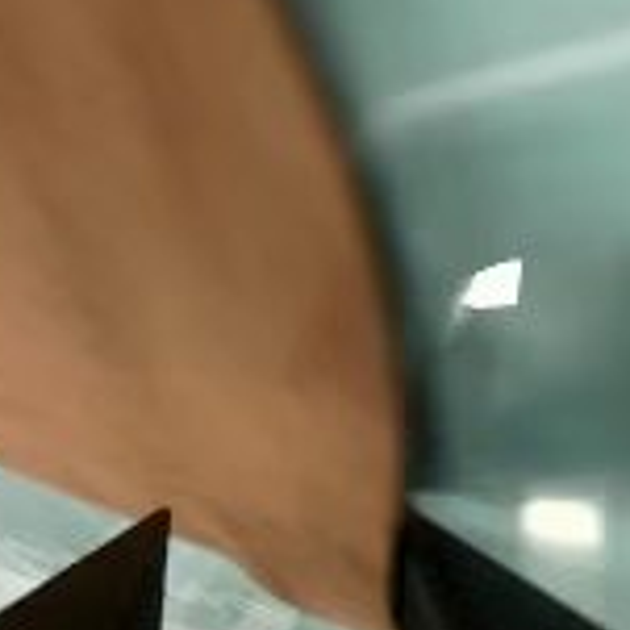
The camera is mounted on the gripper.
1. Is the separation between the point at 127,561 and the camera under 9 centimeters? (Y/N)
N.
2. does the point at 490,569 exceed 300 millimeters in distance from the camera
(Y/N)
N.
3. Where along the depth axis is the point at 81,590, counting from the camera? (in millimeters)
Approx. 145 millimeters.
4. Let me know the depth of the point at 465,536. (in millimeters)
Approx. 186 millimeters.
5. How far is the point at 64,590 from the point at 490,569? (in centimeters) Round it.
Approx. 7 centimeters.
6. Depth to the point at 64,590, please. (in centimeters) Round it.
Approx. 15 centimeters.
